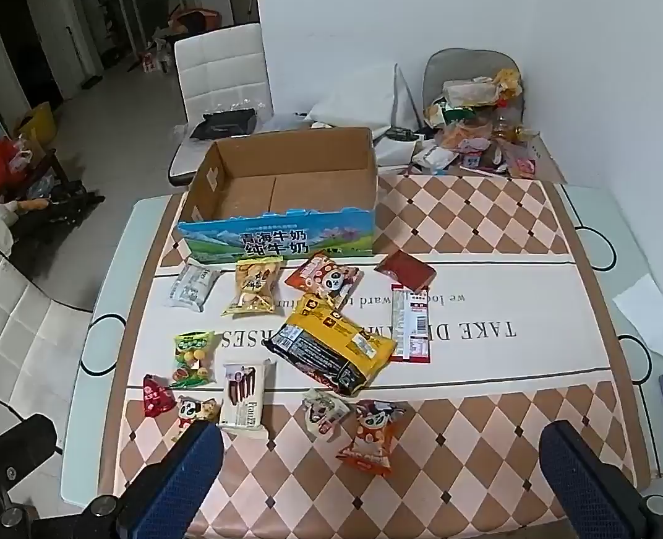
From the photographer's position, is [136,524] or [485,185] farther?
[485,185]

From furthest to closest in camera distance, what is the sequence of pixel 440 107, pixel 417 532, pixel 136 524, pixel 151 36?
pixel 151 36
pixel 440 107
pixel 417 532
pixel 136 524

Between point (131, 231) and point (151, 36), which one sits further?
point (151, 36)

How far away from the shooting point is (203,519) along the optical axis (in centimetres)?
41.7

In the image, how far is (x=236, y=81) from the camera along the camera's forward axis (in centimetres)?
143.3

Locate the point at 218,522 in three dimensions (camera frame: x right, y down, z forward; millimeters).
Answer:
(-164, 328, 414)

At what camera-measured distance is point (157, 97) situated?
2.746 m

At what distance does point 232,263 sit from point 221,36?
1157 mm

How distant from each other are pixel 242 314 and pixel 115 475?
338 mm

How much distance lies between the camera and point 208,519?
417mm

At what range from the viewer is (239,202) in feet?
2.496

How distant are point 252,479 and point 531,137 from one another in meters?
1.315

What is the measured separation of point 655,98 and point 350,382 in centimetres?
80.8

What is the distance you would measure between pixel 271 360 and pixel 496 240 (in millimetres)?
449

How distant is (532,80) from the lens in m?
1.107

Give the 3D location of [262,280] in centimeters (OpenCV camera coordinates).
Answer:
(-10.9, 1.6, 59.9)

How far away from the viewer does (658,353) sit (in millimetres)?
486

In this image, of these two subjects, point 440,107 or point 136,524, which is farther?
point 440,107

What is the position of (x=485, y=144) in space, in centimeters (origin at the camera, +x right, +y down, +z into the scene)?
(48.6, -42.1, 113.6)

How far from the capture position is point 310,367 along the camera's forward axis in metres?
0.517

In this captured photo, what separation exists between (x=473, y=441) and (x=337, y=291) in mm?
299

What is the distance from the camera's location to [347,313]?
59.1cm

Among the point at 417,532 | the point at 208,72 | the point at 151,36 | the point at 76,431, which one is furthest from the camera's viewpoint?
the point at 151,36
